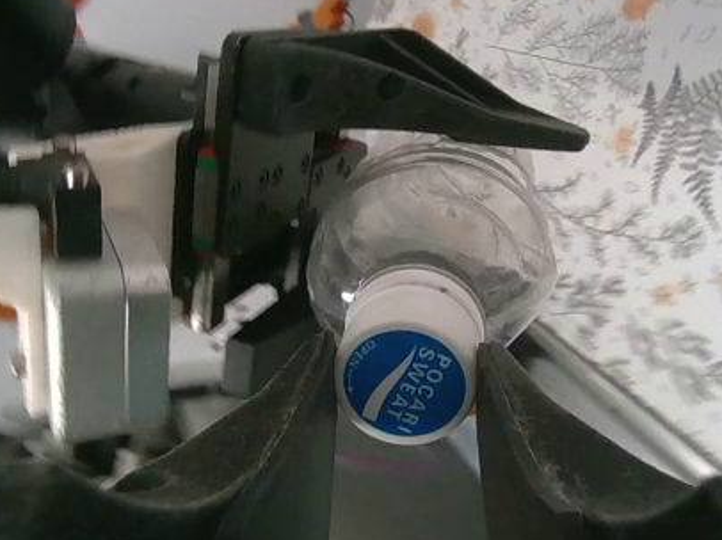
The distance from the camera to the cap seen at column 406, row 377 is 13.7 cm.
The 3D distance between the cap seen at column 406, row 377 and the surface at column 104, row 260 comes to 6.6 cm.
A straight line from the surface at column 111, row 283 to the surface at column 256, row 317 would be 7.4 cm long.
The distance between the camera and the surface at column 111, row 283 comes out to 14.3 cm.
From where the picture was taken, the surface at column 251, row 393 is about 21.0 cm away.
